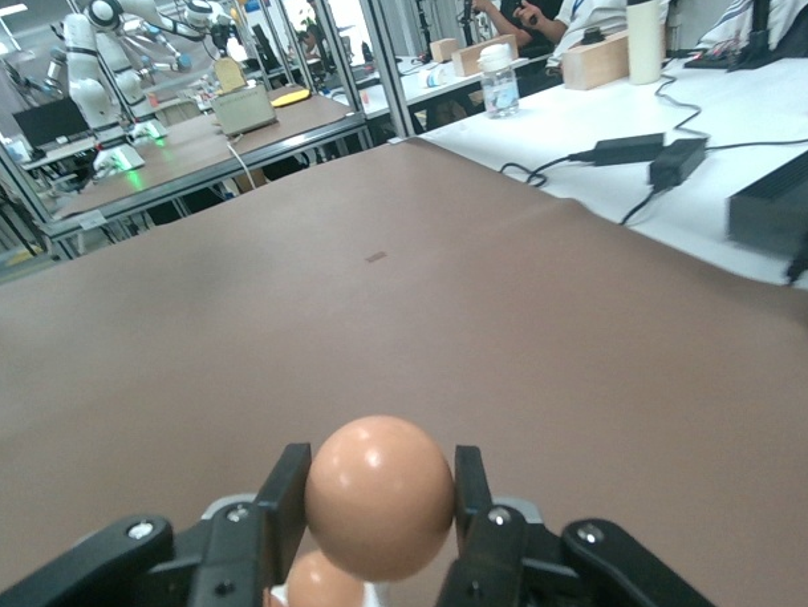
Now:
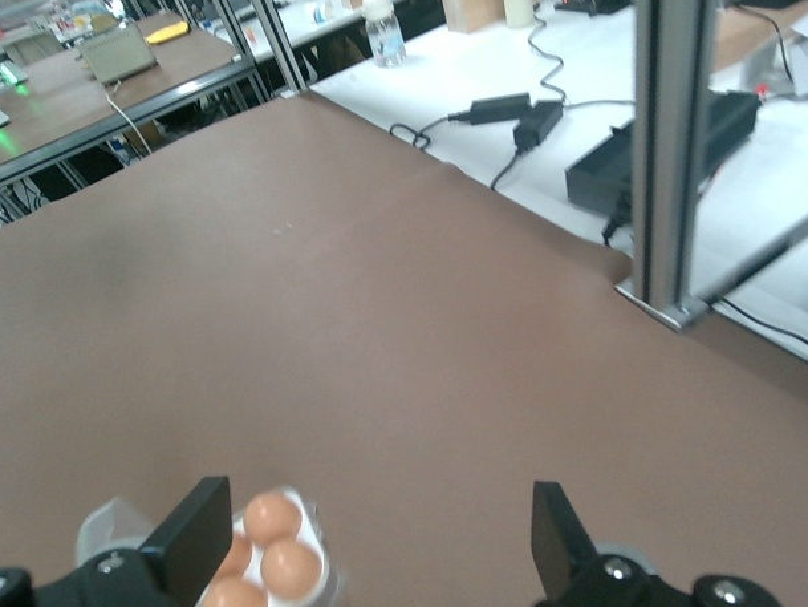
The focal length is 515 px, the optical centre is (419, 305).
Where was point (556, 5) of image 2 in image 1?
[687, 64]
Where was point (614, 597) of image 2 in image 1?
on the gripper
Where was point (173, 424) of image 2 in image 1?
[221, 449]
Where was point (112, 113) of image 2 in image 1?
[229, 158]
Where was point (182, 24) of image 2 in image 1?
[304, 91]
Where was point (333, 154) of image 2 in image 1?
[437, 190]
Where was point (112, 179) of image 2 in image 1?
[214, 209]
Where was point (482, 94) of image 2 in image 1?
[607, 137]
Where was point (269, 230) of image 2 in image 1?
[362, 256]
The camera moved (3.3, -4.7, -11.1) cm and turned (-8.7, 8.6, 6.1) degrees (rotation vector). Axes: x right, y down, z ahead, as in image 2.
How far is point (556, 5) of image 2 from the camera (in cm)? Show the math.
Match in image 1: (687, 64)
Lens distortion: small
Corrected for the turn = (687, 64) rotated by (8.7, -8.6, -6.1) degrees = (583, -45)
Disparity in y = -45 − 5 = -50 px
Pixels from centre = -45 − 305 = -350 px
Depth = (focal length × move down − pixels from centre × move ahead) / disparity = (515 × (-4.7) − (-350) × (-11.1)) / (-50) = (-2420.5 − 3885) / (-50) = -6305.5 / (-50) = 126.1 cm
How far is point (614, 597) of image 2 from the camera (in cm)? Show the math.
Match in image 1: it moves with the camera, so can't triangulate
Estimated depth ≈ 9.6 cm
